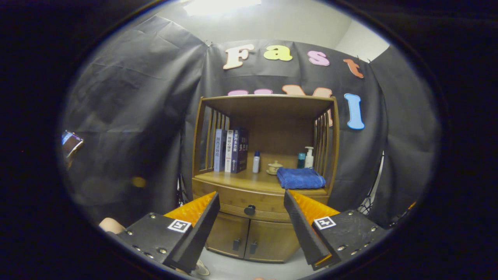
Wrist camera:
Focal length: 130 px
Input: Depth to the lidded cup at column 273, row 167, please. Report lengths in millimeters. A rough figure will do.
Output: 632
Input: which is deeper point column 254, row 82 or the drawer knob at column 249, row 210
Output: point column 254, row 82
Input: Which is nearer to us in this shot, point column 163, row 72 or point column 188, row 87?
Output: point column 163, row 72
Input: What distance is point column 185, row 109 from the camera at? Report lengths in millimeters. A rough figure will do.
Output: 781
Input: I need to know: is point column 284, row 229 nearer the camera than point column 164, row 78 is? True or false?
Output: True.
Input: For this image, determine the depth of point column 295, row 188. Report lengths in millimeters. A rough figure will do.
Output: 417
